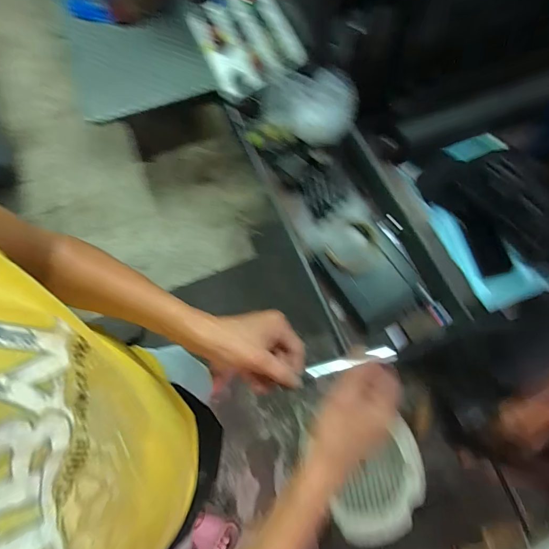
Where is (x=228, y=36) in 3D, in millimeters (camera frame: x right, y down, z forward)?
(-97, -507, 684)

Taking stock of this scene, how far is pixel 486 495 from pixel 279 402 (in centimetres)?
75.4

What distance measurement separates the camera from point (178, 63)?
1.288m

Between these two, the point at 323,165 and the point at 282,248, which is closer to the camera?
the point at 323,165

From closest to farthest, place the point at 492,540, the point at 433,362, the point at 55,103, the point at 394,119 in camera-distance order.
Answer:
the point at 394,119 < the point at 492,540 < the point at 433,362 < the point at 55,103

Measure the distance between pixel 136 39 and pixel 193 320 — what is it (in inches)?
59.16

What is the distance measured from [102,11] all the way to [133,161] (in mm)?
627

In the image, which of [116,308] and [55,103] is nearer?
[116,308]

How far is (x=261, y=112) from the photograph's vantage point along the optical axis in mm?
595

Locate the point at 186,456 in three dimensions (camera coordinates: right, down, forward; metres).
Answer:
(-0.110, 0.232, 0.459)

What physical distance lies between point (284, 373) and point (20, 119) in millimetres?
2128

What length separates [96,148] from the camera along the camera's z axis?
1.700 metres

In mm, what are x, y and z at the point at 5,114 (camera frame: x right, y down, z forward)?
(-1379, -831, 1771)

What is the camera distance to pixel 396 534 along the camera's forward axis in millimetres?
875

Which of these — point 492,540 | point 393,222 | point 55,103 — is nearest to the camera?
point 393,222

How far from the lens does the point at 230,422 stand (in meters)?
1.333

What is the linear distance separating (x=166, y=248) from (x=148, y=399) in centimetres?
125.3

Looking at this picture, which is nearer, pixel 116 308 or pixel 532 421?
pixel 116 308

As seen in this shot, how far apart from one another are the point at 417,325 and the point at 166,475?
380 mm

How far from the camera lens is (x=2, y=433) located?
0.211m

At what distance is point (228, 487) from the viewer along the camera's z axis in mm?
1329

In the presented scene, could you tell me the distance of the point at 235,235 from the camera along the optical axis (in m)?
1.563

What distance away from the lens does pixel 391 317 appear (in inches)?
19.98
